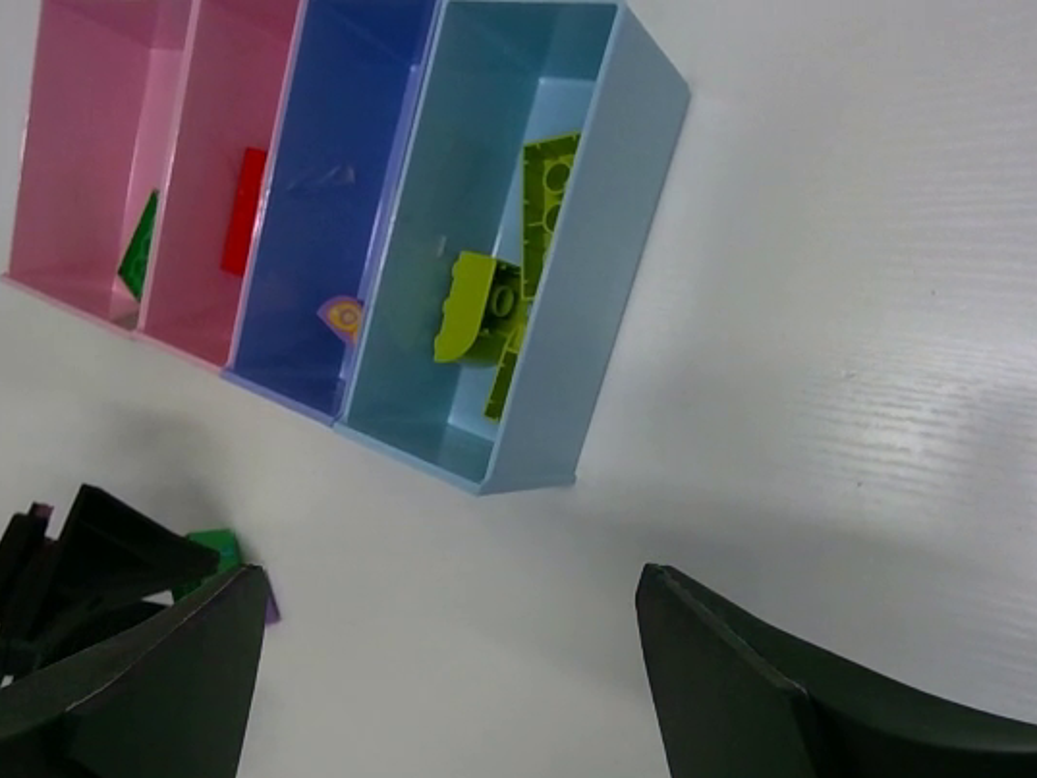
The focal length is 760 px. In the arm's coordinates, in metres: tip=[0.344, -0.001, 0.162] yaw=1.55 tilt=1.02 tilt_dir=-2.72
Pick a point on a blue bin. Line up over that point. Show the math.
Blue bin: at (520, 72)
Spot straight below the gripper: (713, 535)
Error right in the image ~ -0.068 m
Error up in the image ~ 0.192 m
Image right, in the arm's axes = (cos(yaw), sin(yaw)) = (cos(1.55), sin(1.55)) = (0.021, 1.000)
Image up, in the arm's axes = (-sin(yaw), cos(yaw)) = (-1.000, 0.021)
Move = error right * image right + error up * image up = -0.068 * (0.021, 1.000) + 0.192 * (-1.000, 0.021) = (-0.193, -0.064) m
Goal = tip + move = (0.344, -0.001) + (-0.193, -0.064) = (0.151, -0.065) m
Distance to move = sqrt((-0.193)**2 + (-0.064)**2) = 0.203 m
Lined up before moving (within 0.02 m)? 0.203 >= 0.02, so no
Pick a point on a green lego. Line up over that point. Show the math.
Green lego: at (481, 309)
Spot straight below the gripper: (713, 535)
Error right in the image ~ -0.081 m
Error up in the image ~ 0.091 m
Image right, in the arm's axes = (cos(yaw), sin(yaw)) = (cos(1.55), sin(1.55)) = (0.021, 1.000)
Image up, in the arm's axes = (-sin(yaw), cos(yaw)) = (-1.000, 0.021)
Move = error right * image right + error up * image up = -0.081 * (0.021, 1.000) + 0.091 * (-1.000, 0.021) = (-0.093, -0.079) m
Goal = tip + move = (0.344, -0.001) + (-0.093, -0.079) = (0.251, -0.080) m
Distance to move = sqrt((-0.093)**2 + (-0.079)**2) = 0.122 m
Lined up before moving (within 0.02 m)? 0.122 >= 0.02, so no
